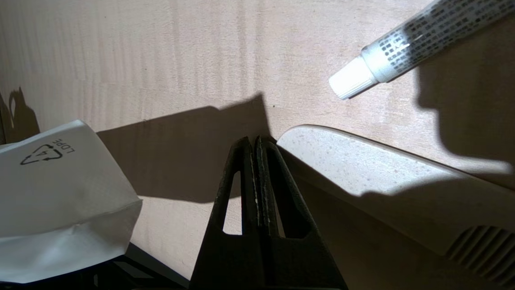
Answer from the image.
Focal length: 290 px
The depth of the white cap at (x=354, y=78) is 3 in.
